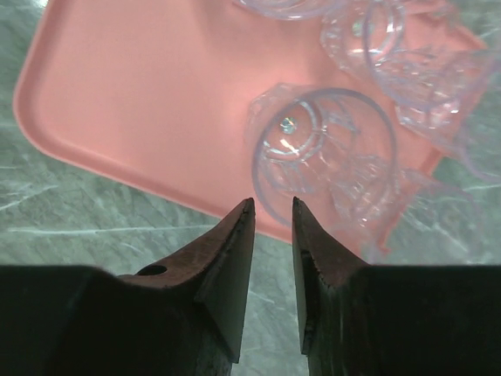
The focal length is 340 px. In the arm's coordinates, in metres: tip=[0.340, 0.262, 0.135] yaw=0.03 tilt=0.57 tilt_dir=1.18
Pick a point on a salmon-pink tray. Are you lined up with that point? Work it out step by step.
Salmon-pink tray: at (147, 67)
Spot straight below the gripper: (238, 132)
Offset right in the picture ≈ -0.060 m
Offset up in the picture ≈ 0.050 m
Picture right, in the arm's axes = (cos(yaw), sin(yaw)) = (cos(0.03), sin(0.03)) = (1.000, 0.030)
Picture up, in the arm's axes = (-sin(yaw), cos(yaw)) = (-0.030, 1.000)
Move = offset right · picture right + offset up · picture up = -0.060 · (1.000, 0.030) + 0.050 · (-0.030, 1.000) = (-0.061, 0.048) m
Target = tip + move = (0.340, 0.262) + (-0.061, 0.048) = (0.279, 0.310) m
Distance to move = √((-0.061)² + 0.048²) = 0.078 m
Lined up (within 0.02 m)? 0.078 ≥ 0.02, so no
